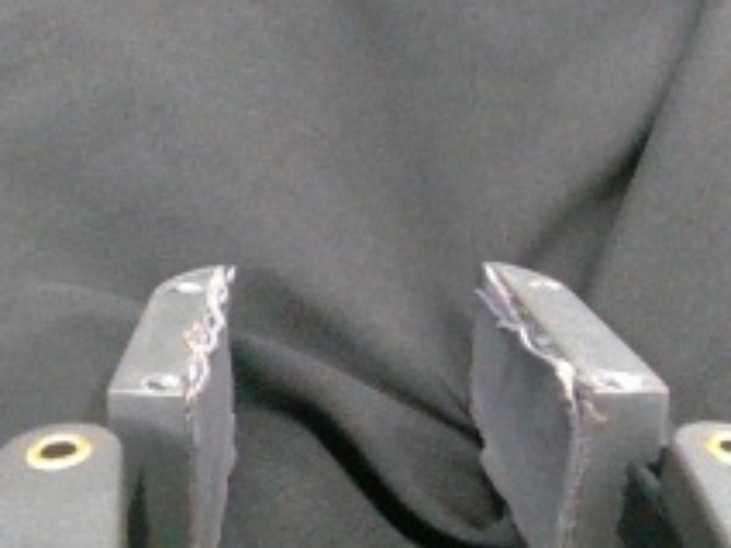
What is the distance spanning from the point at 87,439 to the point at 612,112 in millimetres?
142

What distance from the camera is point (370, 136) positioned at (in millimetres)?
173

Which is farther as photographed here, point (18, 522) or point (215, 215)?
point (215, 215)

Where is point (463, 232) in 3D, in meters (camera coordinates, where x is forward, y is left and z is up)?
(0.164, -0.021, 0.009)

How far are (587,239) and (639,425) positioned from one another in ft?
0.31

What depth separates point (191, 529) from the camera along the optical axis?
7.4 cm

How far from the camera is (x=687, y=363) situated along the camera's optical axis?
14.0 cm

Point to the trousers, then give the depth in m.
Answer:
(339, 91), 0.177 m

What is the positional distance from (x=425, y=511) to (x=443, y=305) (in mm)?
50

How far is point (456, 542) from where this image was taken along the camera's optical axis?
0.11 m

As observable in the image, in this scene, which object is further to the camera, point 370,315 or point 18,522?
point 370,315

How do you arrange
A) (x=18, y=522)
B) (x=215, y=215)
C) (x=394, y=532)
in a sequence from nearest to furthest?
(x=18, y=522), (x=394, y=532), (x=215, y=215)

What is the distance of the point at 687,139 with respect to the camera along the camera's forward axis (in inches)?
6.58

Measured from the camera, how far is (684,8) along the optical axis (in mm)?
185

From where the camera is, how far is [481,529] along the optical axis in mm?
115

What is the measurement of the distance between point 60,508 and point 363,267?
4.04 inches

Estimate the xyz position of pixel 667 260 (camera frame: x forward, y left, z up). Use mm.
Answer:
(152, -58, 3)

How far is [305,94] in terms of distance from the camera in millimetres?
177
